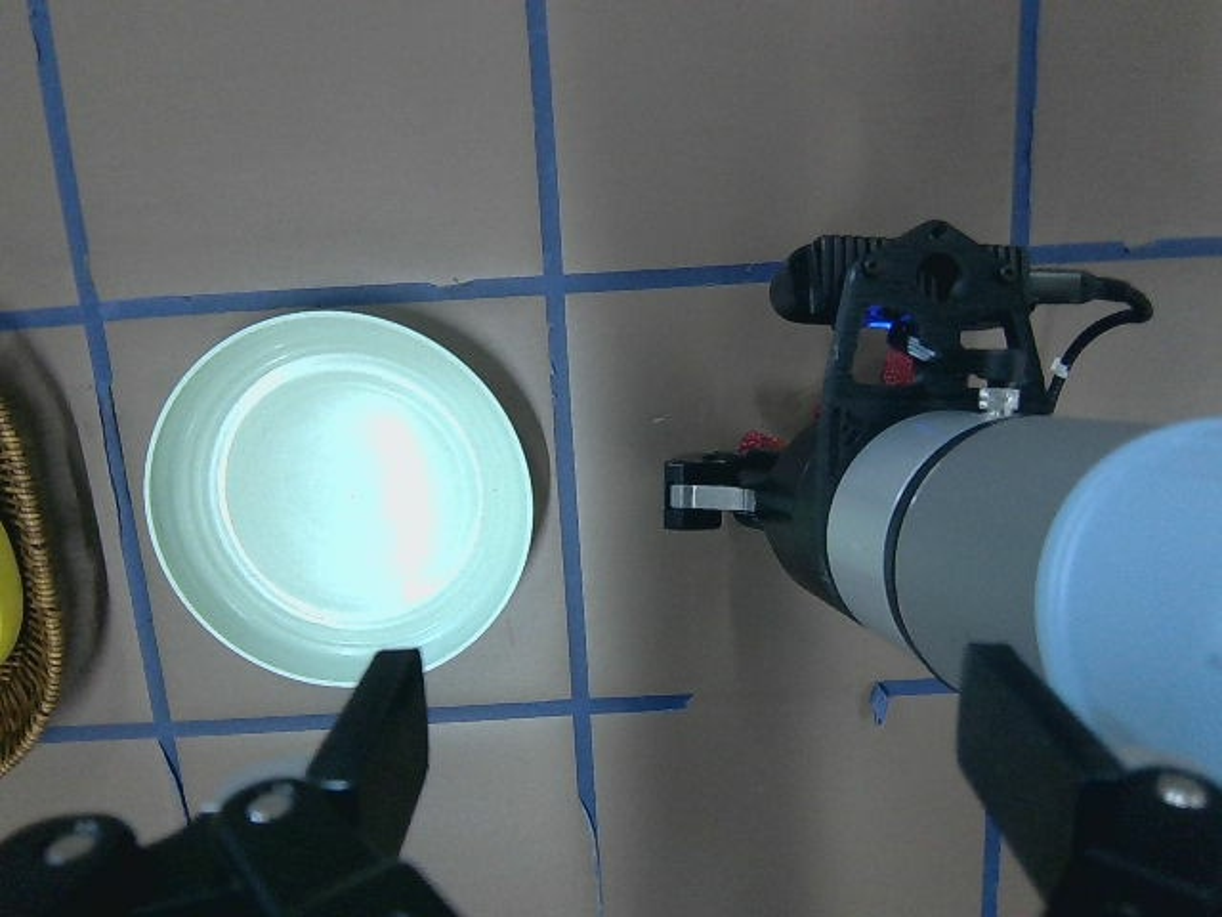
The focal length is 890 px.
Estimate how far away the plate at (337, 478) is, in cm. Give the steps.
True span: about 19.7 cm
Edge pixels: (150, 535), (522, 456)
Span in pixels = sqrt((522 - 150)^2 + (535 - 456)^2) = 380 px
Distance = focal length * true span / span in pixels = 890 * 19.7 / 380 = 46.1 cm
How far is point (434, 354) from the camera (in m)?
0.450
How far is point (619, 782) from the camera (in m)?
0.523
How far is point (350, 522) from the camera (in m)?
0.481
